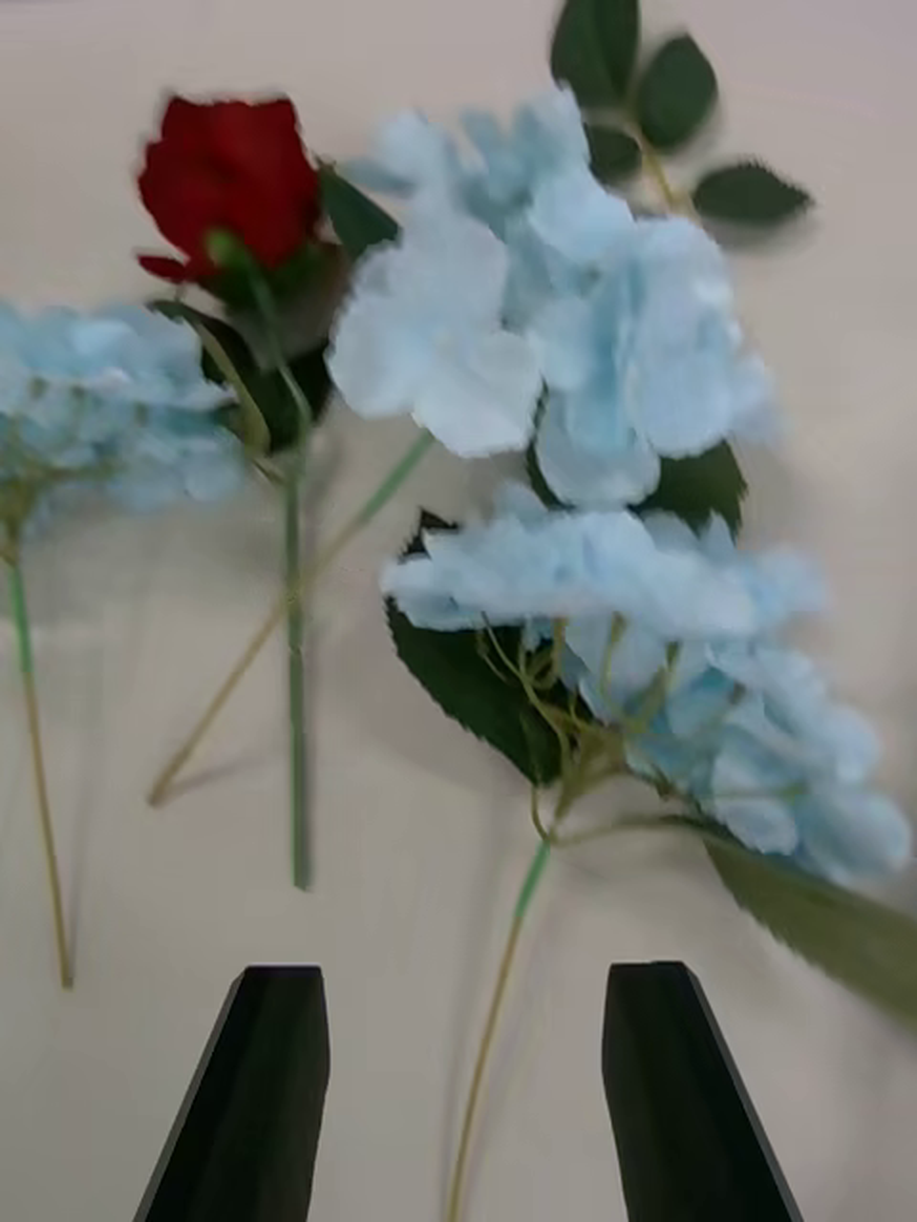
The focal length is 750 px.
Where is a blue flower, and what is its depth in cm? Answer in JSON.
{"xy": [428, 325], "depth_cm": 21.0}
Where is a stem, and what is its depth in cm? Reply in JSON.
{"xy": [405, 464], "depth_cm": 31.2}
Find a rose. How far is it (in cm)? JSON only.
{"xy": [249, 172], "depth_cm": 27.3}
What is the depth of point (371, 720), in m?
0.304
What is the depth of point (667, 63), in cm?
30.2
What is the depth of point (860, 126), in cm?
29.1
